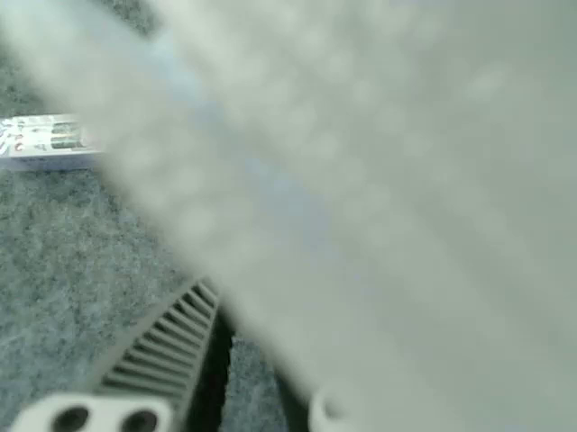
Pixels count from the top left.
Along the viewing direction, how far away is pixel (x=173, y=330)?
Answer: 4.0 in.
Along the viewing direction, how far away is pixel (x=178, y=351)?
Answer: 3.8 in.
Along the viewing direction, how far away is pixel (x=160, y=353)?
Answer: 3.8 in.
